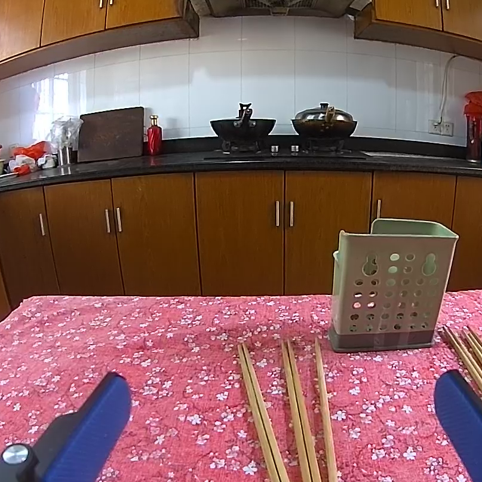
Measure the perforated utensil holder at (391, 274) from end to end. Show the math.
Physical span: about 15.5 cm
Endpoints: (390, 348), (397, 219)
Apparent span = sqrt((397 - 390)^2 + (348 - 219)^2) = 129 px
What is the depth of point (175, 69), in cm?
178.5
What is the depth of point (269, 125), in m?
1.63
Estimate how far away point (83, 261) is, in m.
1.56
